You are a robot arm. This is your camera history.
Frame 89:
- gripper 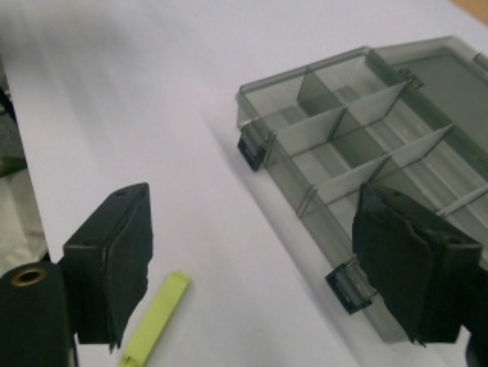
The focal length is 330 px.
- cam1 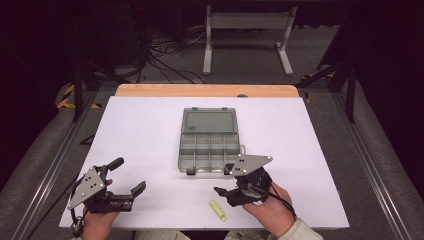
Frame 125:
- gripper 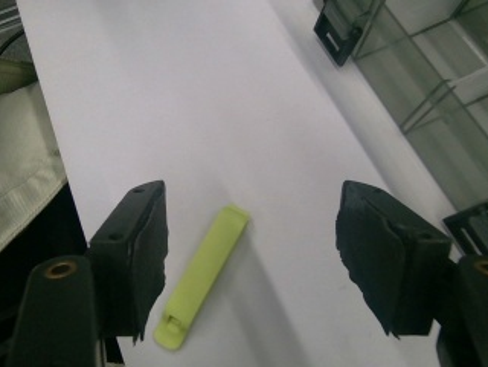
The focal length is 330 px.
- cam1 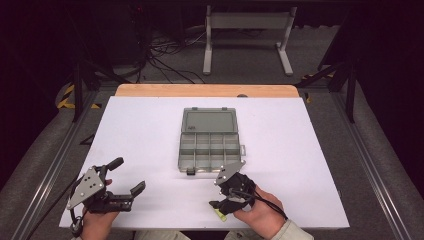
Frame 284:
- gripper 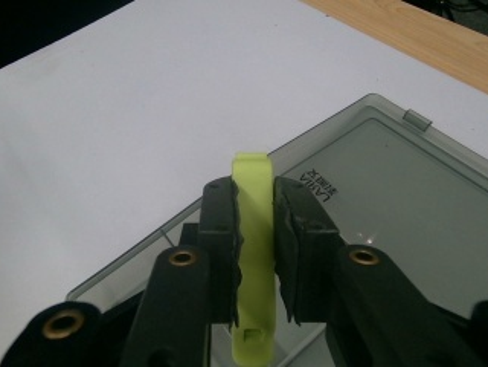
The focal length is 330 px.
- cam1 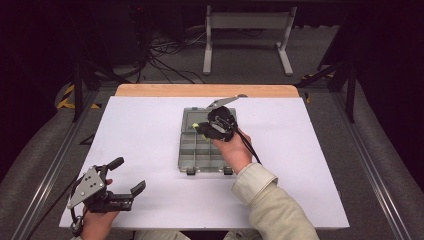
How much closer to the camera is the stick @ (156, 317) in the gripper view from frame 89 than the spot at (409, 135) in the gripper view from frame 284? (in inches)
2.8 inches.
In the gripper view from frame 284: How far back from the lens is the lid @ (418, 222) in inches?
8.8 inches.
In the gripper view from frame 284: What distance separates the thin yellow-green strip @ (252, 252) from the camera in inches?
3.5 inches.
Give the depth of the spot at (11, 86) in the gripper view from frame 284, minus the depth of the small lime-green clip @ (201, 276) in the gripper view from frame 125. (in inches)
8.0 inches.
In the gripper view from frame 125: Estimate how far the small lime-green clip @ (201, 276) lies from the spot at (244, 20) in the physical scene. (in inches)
5.7 inches.
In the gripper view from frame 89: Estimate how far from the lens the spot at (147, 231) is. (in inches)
3.6 inches.
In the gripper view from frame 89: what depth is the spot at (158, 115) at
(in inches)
11.1 inches.
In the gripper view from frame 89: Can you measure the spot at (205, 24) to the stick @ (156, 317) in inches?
11.7 inches.
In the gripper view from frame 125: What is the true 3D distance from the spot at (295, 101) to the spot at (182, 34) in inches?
3.1 inches.
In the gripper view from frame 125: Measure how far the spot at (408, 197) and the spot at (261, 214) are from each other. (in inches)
2.7 inches.
